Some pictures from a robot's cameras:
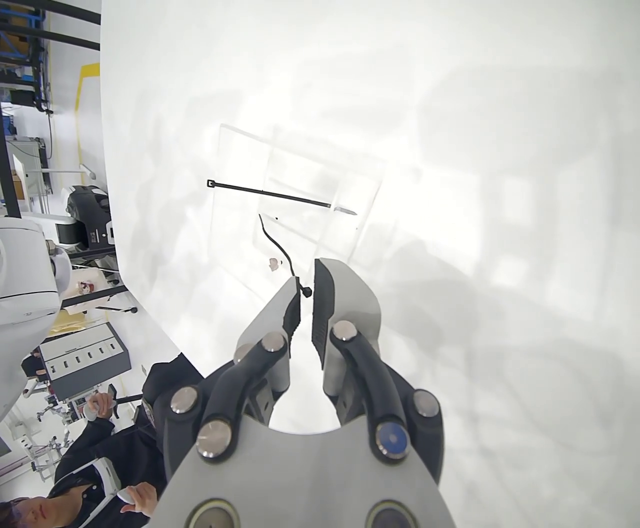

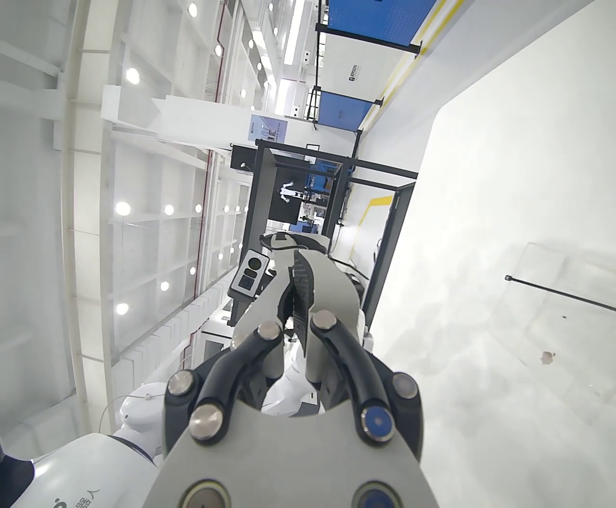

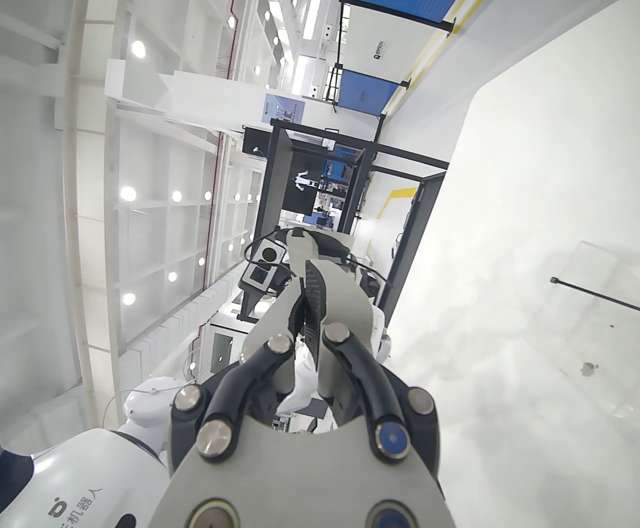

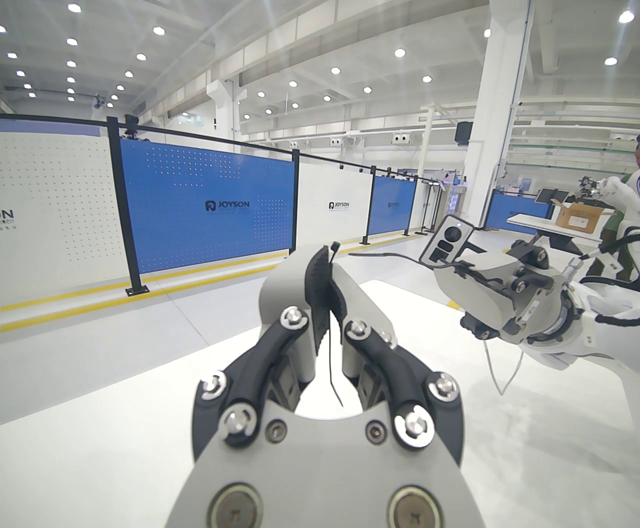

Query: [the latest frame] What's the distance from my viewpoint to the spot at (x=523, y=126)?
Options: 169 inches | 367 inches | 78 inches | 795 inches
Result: 169 inches
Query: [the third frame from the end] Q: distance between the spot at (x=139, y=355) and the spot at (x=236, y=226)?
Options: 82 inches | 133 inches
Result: 133 inches
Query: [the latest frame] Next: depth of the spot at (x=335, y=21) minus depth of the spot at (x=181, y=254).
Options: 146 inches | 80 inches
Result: 80 inches
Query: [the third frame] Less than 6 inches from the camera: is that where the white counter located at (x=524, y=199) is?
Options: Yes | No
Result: No
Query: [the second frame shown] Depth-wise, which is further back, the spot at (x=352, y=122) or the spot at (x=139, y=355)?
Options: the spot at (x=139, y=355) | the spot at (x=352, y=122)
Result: the spot at (x=352, y=122)
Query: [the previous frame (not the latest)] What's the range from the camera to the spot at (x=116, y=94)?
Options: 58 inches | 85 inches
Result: 85 inches
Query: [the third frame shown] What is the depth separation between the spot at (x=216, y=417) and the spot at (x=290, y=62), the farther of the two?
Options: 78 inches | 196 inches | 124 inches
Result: 196 inches
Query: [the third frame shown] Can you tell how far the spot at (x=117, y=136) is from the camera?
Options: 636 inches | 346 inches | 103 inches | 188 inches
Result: 103 inches
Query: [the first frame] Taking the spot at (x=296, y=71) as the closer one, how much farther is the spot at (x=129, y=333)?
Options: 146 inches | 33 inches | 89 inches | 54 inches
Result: 89 inches
